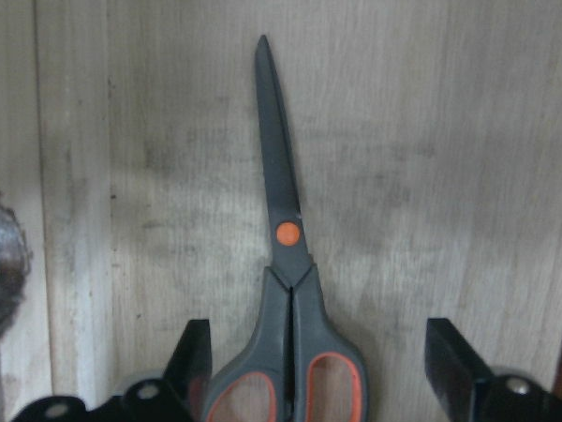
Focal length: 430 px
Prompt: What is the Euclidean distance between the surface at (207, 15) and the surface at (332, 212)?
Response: 9.4 cm

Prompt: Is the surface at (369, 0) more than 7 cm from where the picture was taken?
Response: Yes

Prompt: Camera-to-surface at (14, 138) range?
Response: 12.7 cm

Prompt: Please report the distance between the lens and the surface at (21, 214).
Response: 13.3 cm

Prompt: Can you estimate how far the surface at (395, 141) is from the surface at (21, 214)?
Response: 14.0 cm

